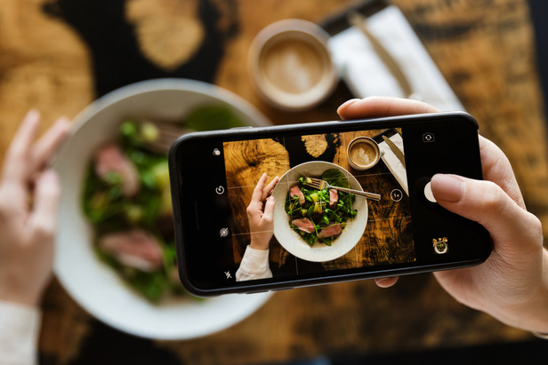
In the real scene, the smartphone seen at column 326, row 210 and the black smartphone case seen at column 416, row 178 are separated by 4.3cm, point to point.
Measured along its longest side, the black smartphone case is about 13.9cm.
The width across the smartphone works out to 7.3cm.
